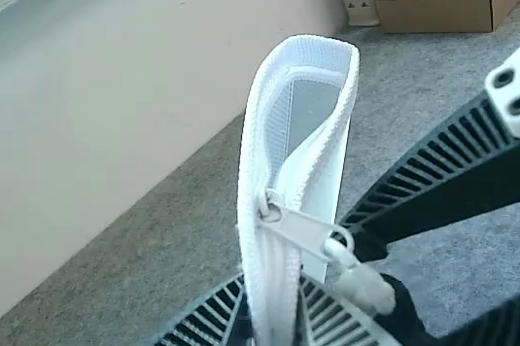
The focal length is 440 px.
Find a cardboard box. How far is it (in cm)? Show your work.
Location: (411, 4)
Endpoints: (376, 5), (514, 5)
Size in pixels = 514 - 376 = 138 px
True size ≈ 19.6 cm
Depth = focal length × true size / size in pixels = 440 × 19.6 / 138 = 62.5 cm
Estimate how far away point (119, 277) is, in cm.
50.9
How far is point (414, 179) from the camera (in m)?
0.13
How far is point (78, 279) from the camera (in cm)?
54.1
